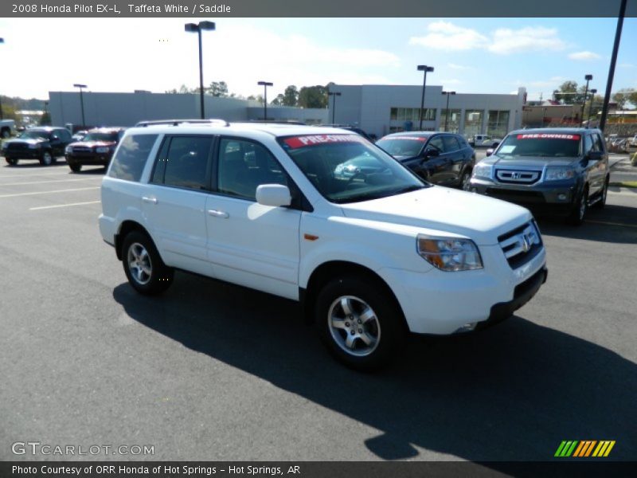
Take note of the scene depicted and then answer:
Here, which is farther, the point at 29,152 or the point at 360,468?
the point at 29,152

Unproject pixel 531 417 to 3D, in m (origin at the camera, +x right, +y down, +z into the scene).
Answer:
(1.41, 1.18, 3.21)

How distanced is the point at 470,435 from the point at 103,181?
15.7 feet

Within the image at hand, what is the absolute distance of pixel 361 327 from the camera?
12.2 feet

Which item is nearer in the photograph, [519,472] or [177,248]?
[519,472]

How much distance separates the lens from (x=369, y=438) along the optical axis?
2.99m

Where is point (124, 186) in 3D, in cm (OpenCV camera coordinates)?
(-217, -59, 541)

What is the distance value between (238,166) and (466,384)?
268 centimetres

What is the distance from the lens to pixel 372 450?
9.46 feet

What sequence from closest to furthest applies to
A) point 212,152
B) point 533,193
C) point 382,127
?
point 212,152 < point 533,193 < point 382,127

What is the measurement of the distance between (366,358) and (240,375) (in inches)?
38.8

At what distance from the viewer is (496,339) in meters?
4.39

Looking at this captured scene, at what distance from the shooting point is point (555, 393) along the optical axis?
3.49m

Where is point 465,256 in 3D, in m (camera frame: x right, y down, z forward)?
(1.02, 0.12, 3.36)

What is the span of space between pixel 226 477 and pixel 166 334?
6.80 feet

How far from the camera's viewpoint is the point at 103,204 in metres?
5.77

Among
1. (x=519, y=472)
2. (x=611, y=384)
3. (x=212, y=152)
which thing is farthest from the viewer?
(x=212, y=152)

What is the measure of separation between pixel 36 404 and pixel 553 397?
11.9ft

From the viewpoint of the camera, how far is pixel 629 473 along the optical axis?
2.71 metres

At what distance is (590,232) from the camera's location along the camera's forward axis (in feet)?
29.3

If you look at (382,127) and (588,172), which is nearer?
(588,172)

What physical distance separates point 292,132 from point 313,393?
2.31 meters

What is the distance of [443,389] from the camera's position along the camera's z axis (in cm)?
357
